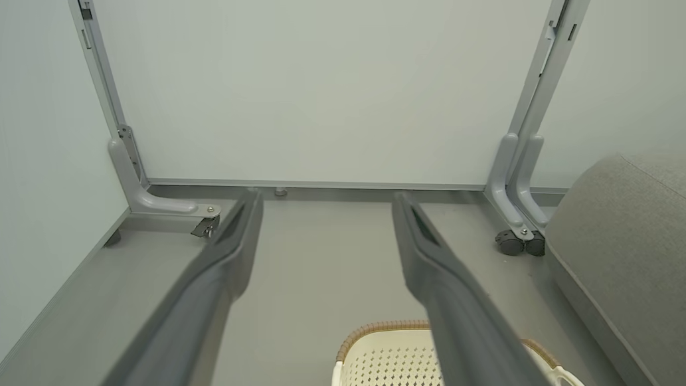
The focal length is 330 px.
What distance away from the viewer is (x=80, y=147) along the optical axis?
0.555 metres

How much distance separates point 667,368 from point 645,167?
0.296 meters

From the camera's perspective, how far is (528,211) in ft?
2.812

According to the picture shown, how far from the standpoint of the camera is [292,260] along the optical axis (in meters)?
0.751

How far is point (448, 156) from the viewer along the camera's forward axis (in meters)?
0.869

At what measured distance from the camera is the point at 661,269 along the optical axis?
45.9cm

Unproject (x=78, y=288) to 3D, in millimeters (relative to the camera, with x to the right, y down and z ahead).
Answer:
(-560, 205, 637)

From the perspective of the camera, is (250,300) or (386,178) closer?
(250,300)

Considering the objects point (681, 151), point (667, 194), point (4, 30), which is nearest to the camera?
point (4, 30)

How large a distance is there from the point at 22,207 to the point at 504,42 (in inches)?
37.50

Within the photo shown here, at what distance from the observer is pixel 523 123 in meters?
0.836

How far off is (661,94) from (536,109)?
31.3 centimetres

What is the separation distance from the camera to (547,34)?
0.716m

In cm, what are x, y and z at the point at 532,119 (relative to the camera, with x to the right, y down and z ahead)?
(47.0, -18.3, 82.4)

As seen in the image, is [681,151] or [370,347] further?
[681,151]

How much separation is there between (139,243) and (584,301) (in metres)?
0.941

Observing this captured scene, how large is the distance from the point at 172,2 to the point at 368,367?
0.758 metres

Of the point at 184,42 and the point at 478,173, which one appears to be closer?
the point at 184,42

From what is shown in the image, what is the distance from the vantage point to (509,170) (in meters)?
0.898

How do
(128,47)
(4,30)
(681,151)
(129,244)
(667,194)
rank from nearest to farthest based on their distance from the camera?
(4,30), (667,194), (681,151), (128,47), (129,244)

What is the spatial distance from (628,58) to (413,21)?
20.37 inches

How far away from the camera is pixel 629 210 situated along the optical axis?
1.705 ft

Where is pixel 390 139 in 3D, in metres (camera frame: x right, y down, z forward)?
(0.120, -0.137, 0.826)
